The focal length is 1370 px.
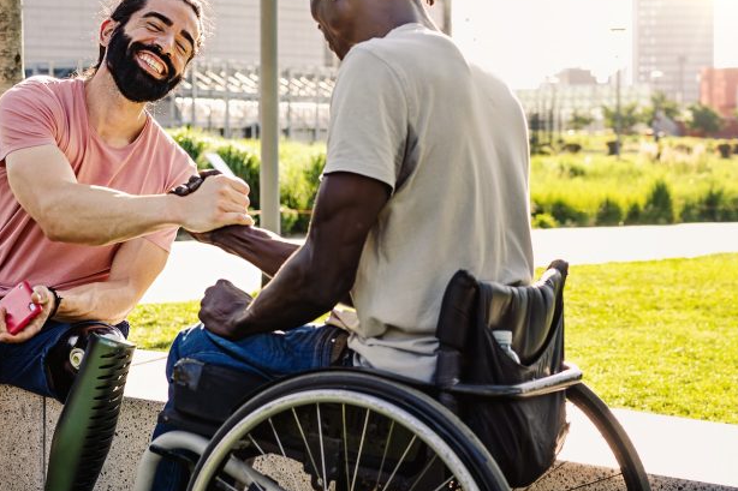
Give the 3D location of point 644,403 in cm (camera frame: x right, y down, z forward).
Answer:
(115, 66, 582)

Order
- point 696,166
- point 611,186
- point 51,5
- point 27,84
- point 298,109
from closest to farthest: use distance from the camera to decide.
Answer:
point 27,84 → point 611,186 → point 696,166 → point 298,109 → point 51,5

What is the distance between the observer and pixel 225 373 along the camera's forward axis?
2.89 meters

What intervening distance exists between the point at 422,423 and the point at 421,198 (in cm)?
44

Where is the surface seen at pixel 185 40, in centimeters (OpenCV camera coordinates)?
(-53, -59, 394)

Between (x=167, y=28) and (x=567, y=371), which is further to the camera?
(x=167, y=28)

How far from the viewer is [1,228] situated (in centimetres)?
385

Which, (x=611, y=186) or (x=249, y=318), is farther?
(x=611, y=186)

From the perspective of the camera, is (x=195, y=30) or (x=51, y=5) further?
(x=51, y=5)

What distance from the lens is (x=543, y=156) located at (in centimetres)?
3230

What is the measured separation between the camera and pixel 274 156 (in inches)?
261

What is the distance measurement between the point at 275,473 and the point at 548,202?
17128mm

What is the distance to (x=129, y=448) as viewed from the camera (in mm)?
3897

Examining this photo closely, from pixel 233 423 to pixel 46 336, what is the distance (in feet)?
3.86

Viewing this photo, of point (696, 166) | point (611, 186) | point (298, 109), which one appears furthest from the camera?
point (298, 109)

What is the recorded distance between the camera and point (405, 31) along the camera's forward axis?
8.98ft

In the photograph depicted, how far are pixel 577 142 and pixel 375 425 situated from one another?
1893 inches

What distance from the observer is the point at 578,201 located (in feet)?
67.2

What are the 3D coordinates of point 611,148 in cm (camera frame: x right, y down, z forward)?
(816, -329, 4711)

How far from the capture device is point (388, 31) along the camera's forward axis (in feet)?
9.25

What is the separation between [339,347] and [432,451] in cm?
38

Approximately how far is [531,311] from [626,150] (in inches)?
1653

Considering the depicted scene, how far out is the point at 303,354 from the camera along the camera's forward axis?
291cm
